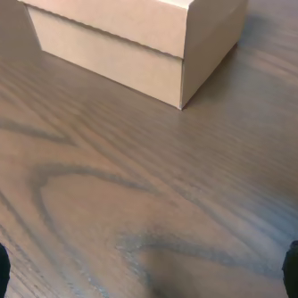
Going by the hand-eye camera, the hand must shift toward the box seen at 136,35 up.
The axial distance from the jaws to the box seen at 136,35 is 18.1 centimetres.
